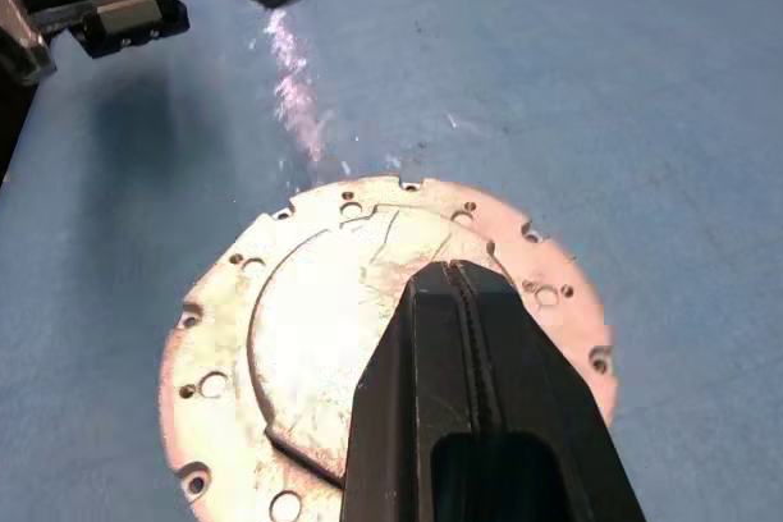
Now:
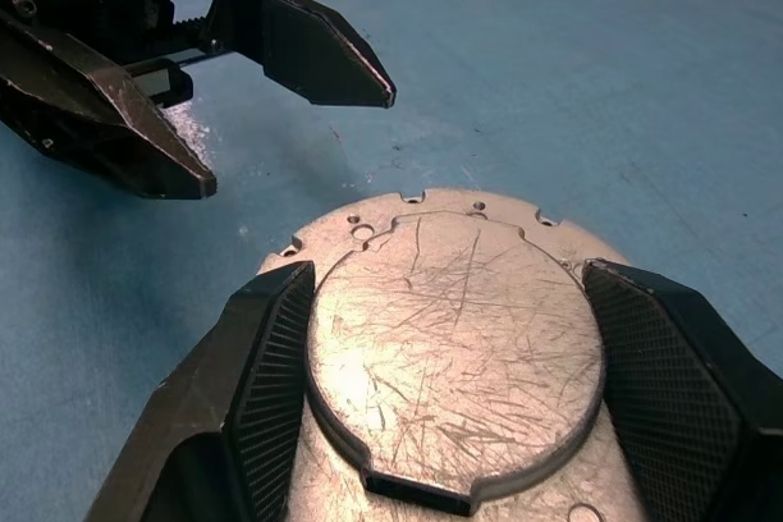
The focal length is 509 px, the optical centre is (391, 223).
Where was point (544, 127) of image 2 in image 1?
[577, 125]
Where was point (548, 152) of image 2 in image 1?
[574, 152]
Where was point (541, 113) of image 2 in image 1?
[578, 110]
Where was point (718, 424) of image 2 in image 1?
on the gripper
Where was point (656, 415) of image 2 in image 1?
on the gripper
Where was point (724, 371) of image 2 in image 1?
on the gripper
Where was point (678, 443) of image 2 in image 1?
on the gripper
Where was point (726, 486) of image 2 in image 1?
on the gripper
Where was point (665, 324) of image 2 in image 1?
on the gripper
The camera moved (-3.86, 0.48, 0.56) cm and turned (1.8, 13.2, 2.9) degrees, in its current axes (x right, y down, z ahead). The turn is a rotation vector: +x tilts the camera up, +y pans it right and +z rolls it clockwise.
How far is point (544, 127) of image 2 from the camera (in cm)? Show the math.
Match in image 1: (577, 125)
Lens distortion: small
Without the rotation = (577, 125) rotated by (-1.8, -13.2, -2.9) degrees = (447, 140)
Disparity in x = 447 − 544 = -97 px
Pixels from centre = 447 − 391 = 56 px
Depth = (focal length × move right − pixels from centre × move ahead) / disparity = (509 × (-3.86) − 56 × 0.56) / (-97) = (-1964.74 − 31.36) / (-97) = -1996.1 / (-97) = 20.6 cm
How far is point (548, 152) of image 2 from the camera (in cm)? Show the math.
Match in image 1: (574, 152)
Lens distortion: small
Without the rotation = (574, 152) rotated by (-1.8, -13.2, -2.9) degrees = (446, 166)
Disparity in x = 446 − 548 = -102 px
Pixels from centre = 446 − 391 = 55 px
Depth = (focal length × move right − pixels from centre × move ahead) / disparity = (509 × (-3.86) − 55 × 0.56) / (-102) = (-1964.74 − 30.8) / (-102) = -1995.54 / (-102) = 19.6 cm
